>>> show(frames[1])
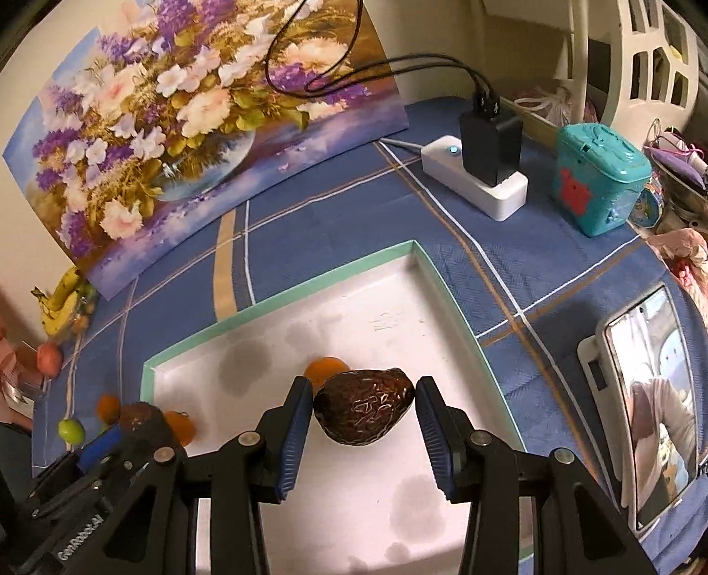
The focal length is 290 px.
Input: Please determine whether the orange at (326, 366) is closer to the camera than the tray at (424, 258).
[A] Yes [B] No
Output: A
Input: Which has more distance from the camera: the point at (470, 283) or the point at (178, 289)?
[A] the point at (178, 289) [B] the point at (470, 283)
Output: A
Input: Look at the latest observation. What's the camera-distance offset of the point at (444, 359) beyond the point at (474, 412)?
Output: 26 mm.
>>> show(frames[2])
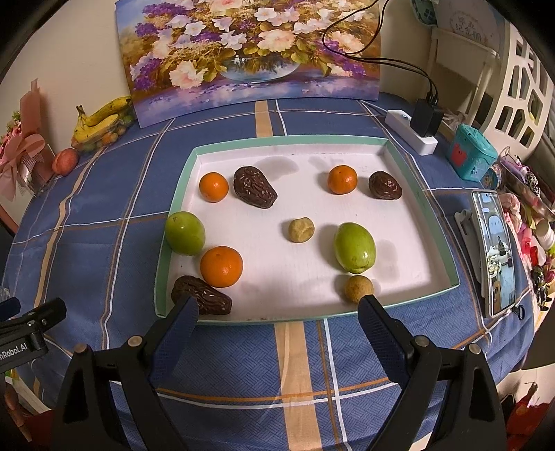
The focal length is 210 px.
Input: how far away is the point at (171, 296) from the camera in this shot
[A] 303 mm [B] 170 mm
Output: B
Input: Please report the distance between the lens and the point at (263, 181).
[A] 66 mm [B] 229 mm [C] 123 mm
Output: B
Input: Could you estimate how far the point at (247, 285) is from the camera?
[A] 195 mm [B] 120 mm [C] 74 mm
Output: A
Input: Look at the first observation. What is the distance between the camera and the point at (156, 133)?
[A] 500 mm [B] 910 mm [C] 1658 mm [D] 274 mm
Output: D
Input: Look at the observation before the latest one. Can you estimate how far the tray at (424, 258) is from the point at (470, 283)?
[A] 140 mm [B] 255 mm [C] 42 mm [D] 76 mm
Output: C
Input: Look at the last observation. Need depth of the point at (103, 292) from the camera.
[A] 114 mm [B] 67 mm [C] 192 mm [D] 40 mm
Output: C
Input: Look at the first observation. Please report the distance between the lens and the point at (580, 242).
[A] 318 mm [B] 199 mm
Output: B
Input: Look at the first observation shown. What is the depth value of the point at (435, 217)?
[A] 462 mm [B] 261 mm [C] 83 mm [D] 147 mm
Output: B
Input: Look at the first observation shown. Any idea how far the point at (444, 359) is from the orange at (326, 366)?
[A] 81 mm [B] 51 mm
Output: A
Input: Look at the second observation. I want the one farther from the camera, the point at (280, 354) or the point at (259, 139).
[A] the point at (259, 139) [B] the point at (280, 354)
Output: A
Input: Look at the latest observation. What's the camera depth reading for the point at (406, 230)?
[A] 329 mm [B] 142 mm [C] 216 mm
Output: C
